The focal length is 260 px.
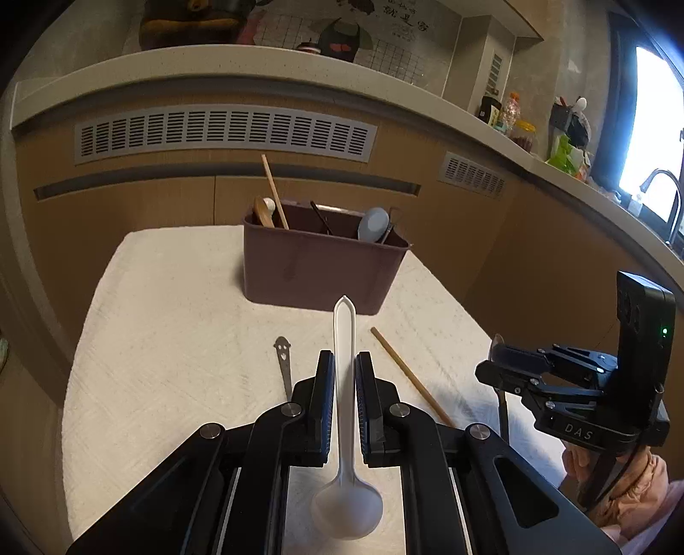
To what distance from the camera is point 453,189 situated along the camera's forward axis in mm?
601

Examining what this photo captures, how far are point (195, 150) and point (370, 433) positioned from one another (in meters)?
0.471

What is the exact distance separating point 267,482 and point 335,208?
33.0 cm

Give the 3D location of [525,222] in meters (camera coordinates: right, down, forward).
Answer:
(0.586, -0.213, 0.678)

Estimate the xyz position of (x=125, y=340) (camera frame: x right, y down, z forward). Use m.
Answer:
(-0.235, 0.056, 0.208)

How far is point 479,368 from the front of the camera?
17.8 cm

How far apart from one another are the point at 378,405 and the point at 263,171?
46.2 centimetres

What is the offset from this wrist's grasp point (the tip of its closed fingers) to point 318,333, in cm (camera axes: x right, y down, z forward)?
(-2.8, 1.6, 16.8)

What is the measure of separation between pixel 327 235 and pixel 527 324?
777 millimetres

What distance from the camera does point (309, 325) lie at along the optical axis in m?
0.306

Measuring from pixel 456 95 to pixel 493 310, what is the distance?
931mm

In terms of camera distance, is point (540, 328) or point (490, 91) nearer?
point (540, 328)

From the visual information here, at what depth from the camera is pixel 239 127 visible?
1.170ft

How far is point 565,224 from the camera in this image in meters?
0.548

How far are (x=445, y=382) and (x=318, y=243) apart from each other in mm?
214

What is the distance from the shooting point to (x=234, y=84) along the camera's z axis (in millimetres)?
304

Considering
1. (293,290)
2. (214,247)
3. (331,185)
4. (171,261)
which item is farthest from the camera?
(331,185)

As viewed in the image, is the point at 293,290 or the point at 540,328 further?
the point at 540,328

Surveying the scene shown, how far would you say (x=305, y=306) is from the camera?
32.3cm

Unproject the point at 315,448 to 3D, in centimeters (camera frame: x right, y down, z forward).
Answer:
(-0.8, 4.8, 6.8)

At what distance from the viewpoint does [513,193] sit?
0.685 metres

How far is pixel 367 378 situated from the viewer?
10.0cm

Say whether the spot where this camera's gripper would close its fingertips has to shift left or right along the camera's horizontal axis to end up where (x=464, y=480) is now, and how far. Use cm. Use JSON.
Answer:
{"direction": "right", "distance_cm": 3.6}

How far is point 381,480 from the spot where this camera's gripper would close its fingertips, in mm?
138

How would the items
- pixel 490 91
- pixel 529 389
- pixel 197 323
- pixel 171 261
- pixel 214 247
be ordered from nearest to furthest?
pixel 529 389
pixel 197 323
pixel 171 261
pixel 214 247
pixel 490 91

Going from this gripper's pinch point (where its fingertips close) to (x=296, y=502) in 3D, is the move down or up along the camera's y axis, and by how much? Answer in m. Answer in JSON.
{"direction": "down", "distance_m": 0.127}

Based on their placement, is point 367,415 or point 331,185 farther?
point 331,185
